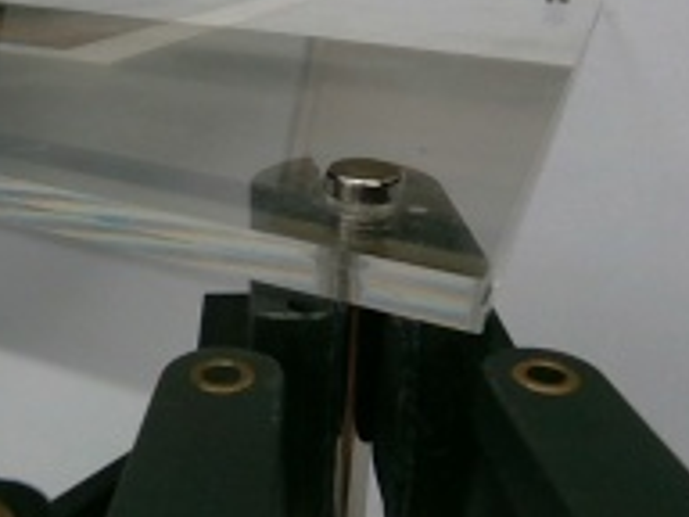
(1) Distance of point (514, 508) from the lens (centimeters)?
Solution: 6.7 cm
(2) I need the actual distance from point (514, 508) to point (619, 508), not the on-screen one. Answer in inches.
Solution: 0.4 in
